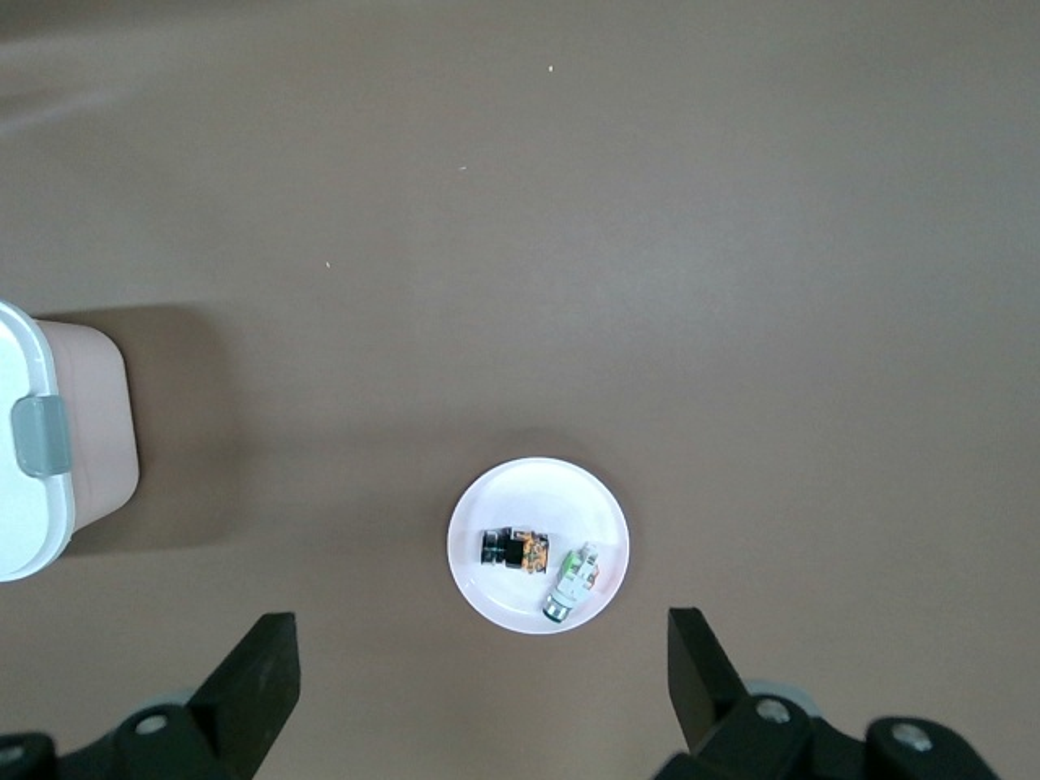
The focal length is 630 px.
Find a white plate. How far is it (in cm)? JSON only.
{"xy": [550, 496], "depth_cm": 64.8}
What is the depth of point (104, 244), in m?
0.65
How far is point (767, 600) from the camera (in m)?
0.66
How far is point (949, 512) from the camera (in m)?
0.64
